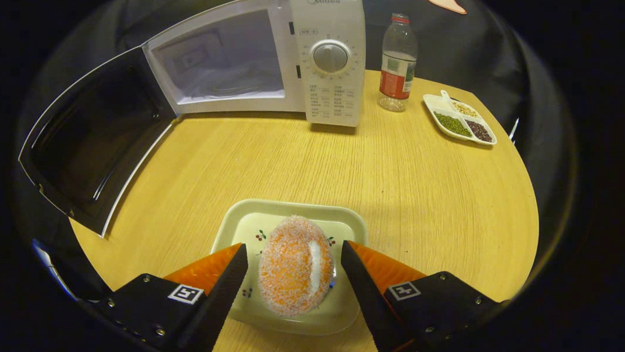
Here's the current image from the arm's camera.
The actual distance between the spot at (x=258, y=73) and the bottle at (x=397, y=63) is close to 23.9cm.
The distance from the camera to the spot at (x=265, y=165) is 25.4cm.
The 3D distance between the sugared bun at (x=295, y=265) and the spot at (x=265, y=165) comes to 16.7cm.
